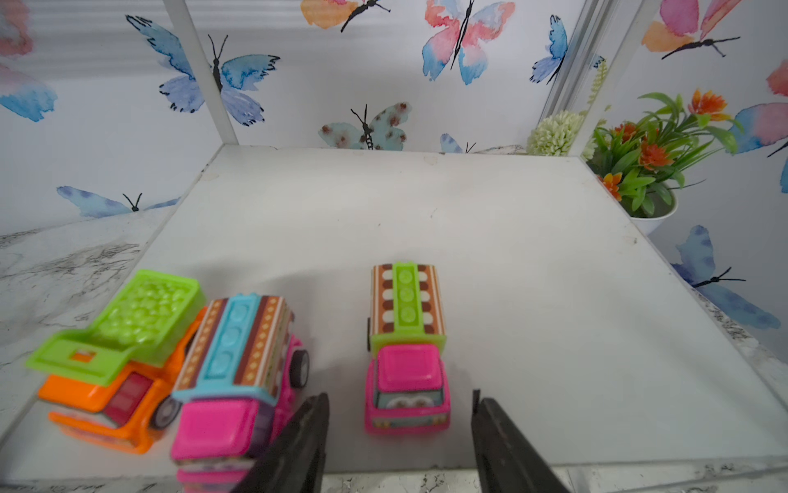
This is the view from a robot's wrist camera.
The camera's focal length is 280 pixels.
Distance from the fingertips to the blue tank at 239,375: 0.051 metres.
Before approaching the green tank at 407,298, the arm must first move 0.003 metres right and 0.032 metres up.
To face the orange truck at 119,362 head-on, the arm should shift in its camera frame up.
To line the gripper up with the orange truck at 119,362, it needs to move 0.081 metres left.
Along the tool axis, the green tank at 407,298 sits beyond the tool tip by 0.016 metres.
